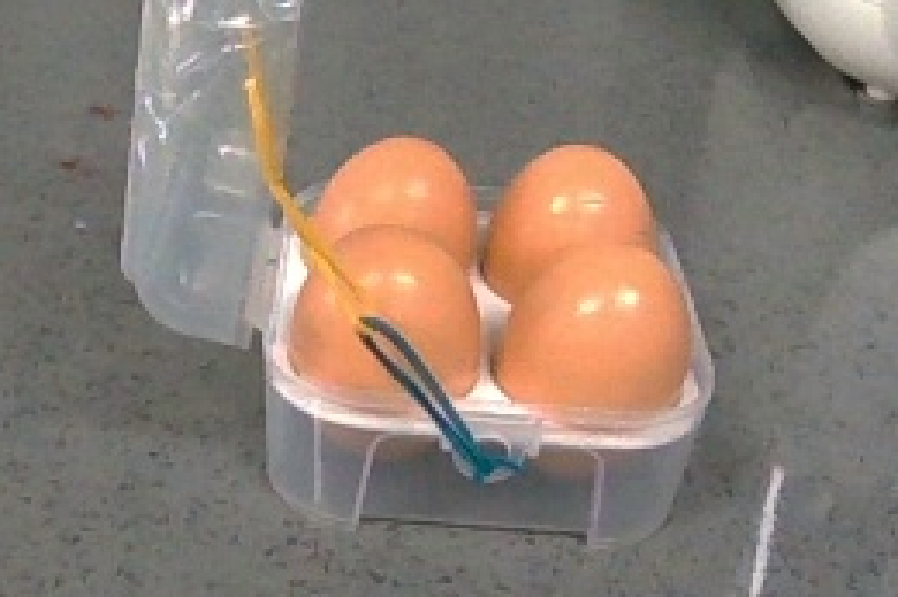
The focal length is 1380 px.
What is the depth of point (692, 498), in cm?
32.9
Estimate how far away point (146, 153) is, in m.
0.28
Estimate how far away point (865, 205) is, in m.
0.47
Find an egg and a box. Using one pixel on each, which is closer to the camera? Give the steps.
Egg: at (575, 201), depth ≈ 33.1 cm
Box: at (212, 263), depth ≈ 29.4 cm
Comparison: 29.4 < 33.1
Answer: box
